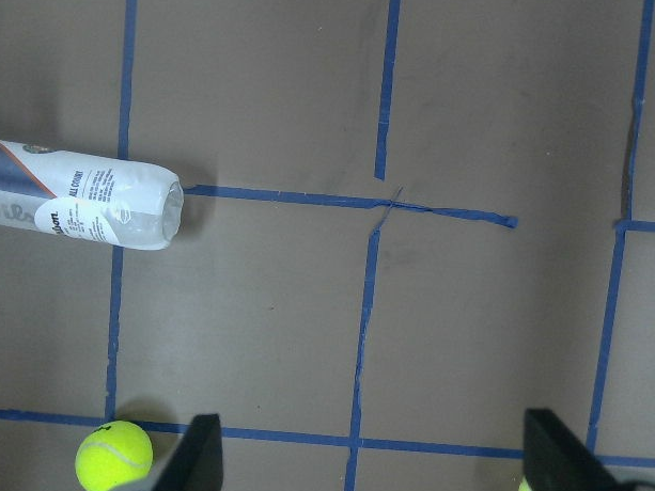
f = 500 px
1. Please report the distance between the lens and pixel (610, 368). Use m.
0.484 m
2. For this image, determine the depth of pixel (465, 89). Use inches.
18.2 in
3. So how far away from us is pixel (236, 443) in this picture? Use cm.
49.0 cm
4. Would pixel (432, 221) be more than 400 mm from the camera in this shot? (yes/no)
yes
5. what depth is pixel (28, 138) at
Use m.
0.466 m
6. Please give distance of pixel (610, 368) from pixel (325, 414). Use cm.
28.4 cm
